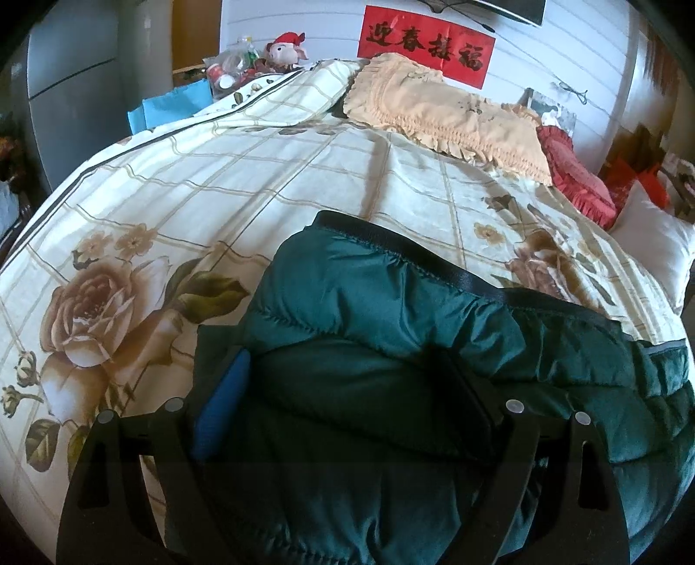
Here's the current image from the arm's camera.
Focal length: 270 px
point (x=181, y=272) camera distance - 19.5 centimeters
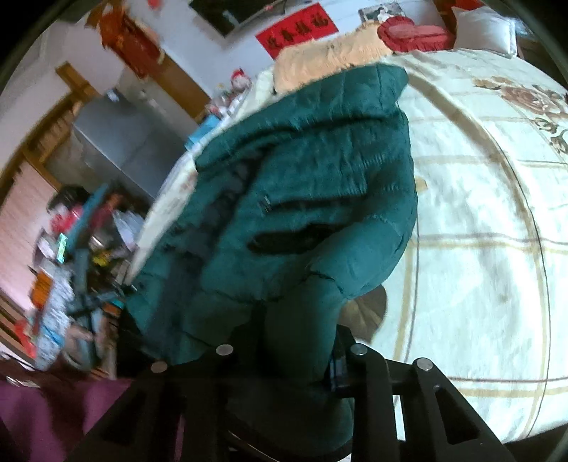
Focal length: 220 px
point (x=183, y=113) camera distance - 157.8 centimeters
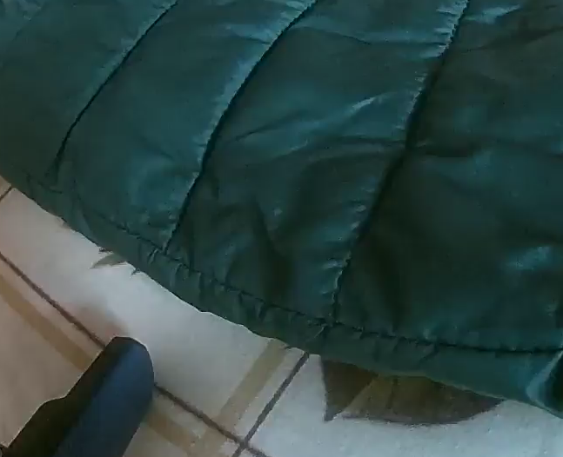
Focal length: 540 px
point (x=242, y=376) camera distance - 11.6 centimeters
